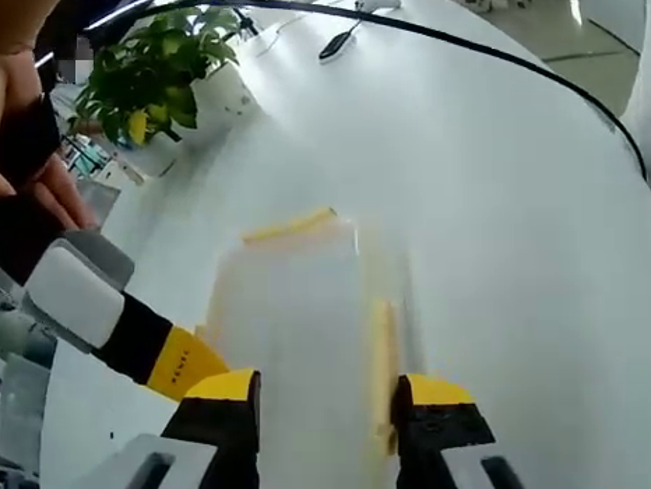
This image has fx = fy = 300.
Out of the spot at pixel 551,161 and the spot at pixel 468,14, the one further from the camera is the spot at pixel 468,14.
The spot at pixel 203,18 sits 39.4 cm from the camera.
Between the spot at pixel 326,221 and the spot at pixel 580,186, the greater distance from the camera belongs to the spot at pixel 326,221.
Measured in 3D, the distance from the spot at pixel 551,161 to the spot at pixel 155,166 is 77.1 cm.
